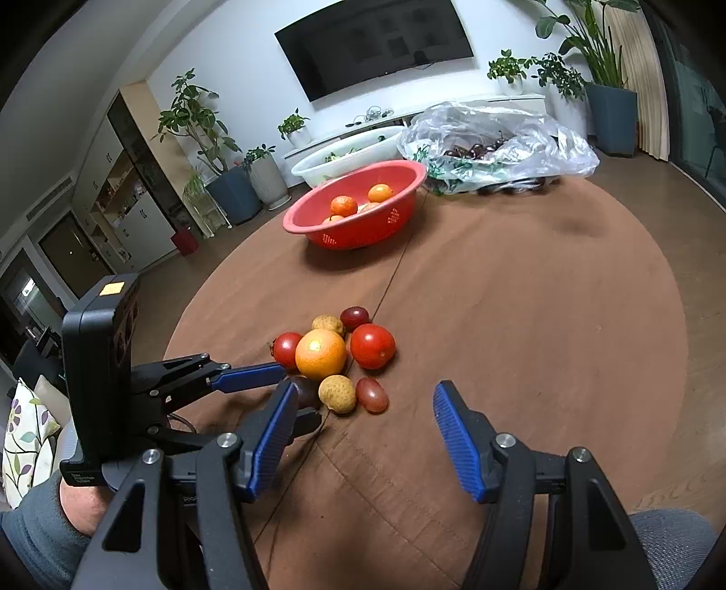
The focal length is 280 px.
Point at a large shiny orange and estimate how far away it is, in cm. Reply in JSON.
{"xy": [321, 355], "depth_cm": 19.2}
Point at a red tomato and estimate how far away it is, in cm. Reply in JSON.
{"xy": [371, 343], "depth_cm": 18.8}
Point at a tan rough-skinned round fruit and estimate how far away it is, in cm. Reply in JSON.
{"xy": [336, 392], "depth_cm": 17.7}
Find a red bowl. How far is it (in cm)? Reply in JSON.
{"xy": [366, 228], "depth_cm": 28.6}
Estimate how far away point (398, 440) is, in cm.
15.8
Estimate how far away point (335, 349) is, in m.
0.20
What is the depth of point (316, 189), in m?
0.40
